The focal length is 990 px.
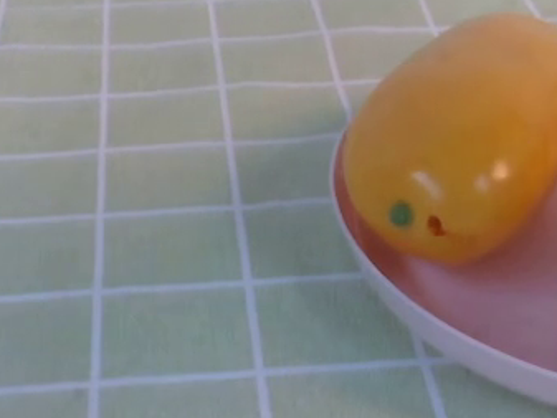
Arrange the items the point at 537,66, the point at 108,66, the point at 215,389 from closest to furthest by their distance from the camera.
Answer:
the point at 215,389 → the point at 537,66 → the point at 108,66

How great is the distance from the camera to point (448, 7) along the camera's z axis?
46.6 centimetres

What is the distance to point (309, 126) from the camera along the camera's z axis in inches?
15.24

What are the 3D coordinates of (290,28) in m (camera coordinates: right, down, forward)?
(0.005, -0.079, 0.449)

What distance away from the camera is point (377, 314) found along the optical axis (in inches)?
11.95

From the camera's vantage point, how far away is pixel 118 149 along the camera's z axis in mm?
374

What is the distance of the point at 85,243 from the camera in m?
0.33

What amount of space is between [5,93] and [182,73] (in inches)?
2.84

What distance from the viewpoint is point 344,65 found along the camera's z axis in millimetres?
424

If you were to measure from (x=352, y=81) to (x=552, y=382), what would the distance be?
19.4 cm

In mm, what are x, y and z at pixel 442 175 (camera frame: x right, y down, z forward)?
(43, -9, 269)

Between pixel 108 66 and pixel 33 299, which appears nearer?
pixel 33 299

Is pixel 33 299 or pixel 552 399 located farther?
pixel 33 299

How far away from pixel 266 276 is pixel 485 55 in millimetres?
93

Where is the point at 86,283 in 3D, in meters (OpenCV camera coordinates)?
(-0.061, 0.024, 0.314)

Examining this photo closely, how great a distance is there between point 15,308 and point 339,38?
0.20 m

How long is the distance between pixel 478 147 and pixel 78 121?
0.576 ft

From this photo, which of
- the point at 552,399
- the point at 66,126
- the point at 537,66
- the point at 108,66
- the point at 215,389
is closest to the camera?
the point at 552,399

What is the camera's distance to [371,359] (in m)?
0.29

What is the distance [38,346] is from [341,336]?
0.296ft

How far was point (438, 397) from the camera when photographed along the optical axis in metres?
0.28

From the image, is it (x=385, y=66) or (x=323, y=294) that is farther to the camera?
(x=385, y=66)

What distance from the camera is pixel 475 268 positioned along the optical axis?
31.5cm
